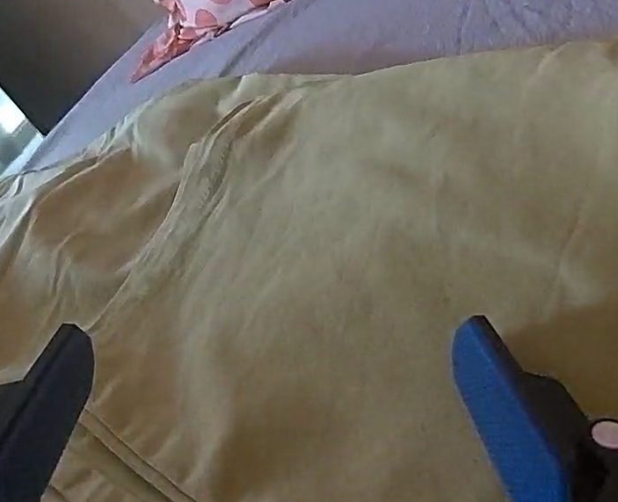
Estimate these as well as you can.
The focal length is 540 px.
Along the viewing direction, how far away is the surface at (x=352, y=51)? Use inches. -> 11.2
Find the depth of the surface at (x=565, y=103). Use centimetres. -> 16.3
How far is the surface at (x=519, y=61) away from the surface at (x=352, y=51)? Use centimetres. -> 11.9
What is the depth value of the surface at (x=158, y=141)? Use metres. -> 0.305
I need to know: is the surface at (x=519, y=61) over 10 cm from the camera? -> yes
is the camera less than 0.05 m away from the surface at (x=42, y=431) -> no
